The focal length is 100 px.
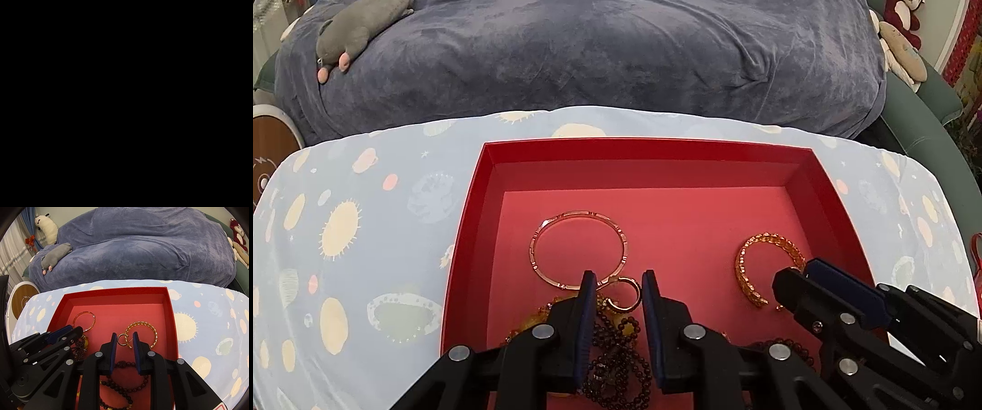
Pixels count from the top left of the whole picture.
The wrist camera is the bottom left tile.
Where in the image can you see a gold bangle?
(149,330)

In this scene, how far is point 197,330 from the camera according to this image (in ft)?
0.497

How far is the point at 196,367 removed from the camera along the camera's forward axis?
0.113 meters

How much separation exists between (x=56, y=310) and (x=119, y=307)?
0.497 ft

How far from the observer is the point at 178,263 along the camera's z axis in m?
0.533

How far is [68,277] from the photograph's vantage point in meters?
0.709

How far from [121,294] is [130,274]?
53.0cm

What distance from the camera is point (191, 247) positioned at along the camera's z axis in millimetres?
474

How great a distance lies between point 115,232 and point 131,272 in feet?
1.809

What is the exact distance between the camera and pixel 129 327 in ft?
0.588

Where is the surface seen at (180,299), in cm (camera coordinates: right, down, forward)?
(13.1, -2.9, 19.9)

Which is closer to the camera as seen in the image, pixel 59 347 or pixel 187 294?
pixel 59 347

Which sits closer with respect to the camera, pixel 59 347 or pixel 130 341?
pixel 59 347

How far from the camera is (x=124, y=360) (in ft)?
0.493

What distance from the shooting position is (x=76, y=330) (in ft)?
0.446

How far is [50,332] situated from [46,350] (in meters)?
0.055

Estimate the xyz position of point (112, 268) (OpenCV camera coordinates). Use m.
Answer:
(-0.088, -0.310, 0.634)

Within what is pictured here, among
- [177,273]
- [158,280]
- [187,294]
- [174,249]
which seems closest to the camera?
[187,294]
